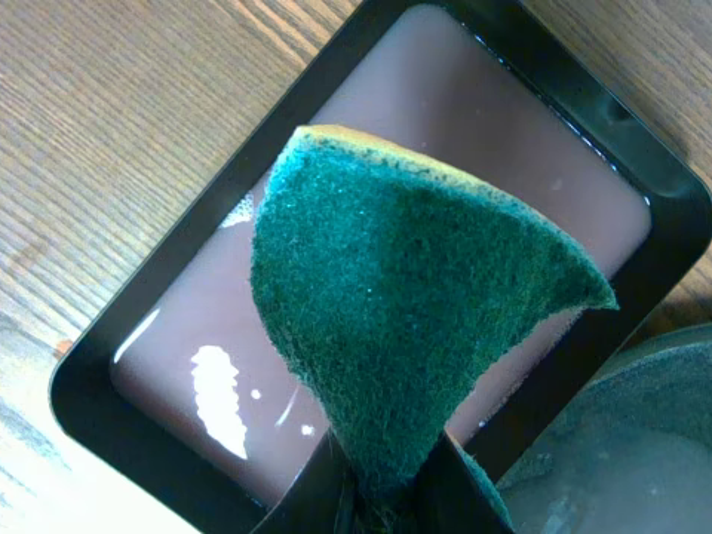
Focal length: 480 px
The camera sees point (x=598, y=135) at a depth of 237 mm.
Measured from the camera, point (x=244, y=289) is 252 mm away.
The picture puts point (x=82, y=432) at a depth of 219 mm.
